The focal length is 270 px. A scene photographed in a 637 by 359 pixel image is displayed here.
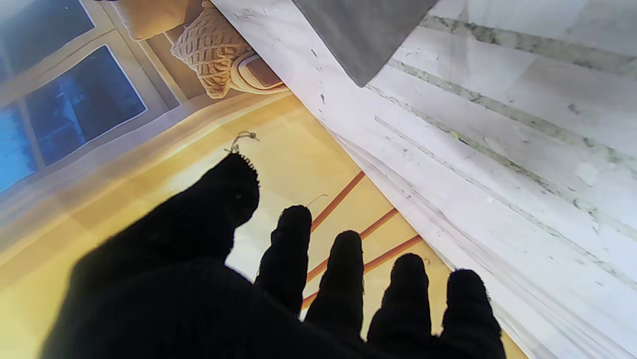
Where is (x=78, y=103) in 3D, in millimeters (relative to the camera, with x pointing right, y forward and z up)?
(-489, 549, 160)

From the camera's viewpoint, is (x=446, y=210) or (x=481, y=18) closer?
(x=481, y=18)

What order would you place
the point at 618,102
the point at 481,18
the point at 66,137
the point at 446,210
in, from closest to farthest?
the point at 618,102, the point at 481,18, the point at 446,210, the point at 66,137

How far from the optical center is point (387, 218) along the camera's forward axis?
0.486 meters

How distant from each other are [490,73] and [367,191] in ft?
1.161

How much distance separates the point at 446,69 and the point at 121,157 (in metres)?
0.553

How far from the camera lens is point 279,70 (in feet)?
1.789

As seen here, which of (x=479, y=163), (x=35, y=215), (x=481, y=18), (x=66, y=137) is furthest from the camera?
(x=66, y=137)

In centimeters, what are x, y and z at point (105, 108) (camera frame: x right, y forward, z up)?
(-42.6, 54.3, 14.8)

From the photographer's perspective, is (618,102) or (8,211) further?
(8,211)

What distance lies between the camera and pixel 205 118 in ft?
1.744

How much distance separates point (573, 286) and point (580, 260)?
4.4 cm

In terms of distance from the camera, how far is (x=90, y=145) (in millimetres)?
511

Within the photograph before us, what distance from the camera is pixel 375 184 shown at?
49.4 centimetres

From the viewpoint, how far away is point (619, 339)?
0.693 feet

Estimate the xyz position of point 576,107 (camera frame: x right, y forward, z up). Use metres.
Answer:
(0.128, 0.132, 0.037)

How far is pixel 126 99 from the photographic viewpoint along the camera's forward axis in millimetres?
548

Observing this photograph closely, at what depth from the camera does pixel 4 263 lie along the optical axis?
44.3 cm

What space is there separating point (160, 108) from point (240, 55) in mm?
210

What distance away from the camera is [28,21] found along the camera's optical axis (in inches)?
25.15

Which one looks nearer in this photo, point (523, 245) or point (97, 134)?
point (523, 245)

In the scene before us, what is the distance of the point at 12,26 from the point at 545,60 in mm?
1038

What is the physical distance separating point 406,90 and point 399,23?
0.195ft
